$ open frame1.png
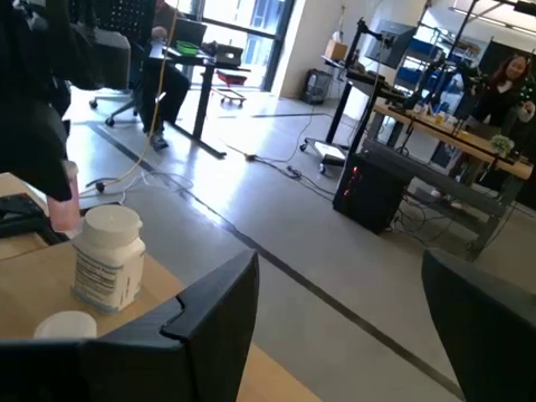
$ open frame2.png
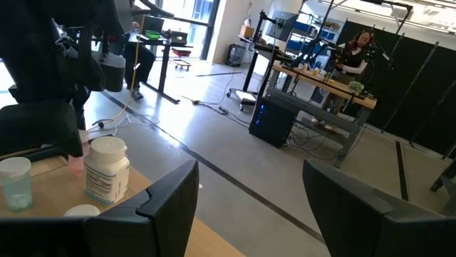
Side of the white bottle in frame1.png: left.
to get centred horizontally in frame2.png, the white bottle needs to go right.
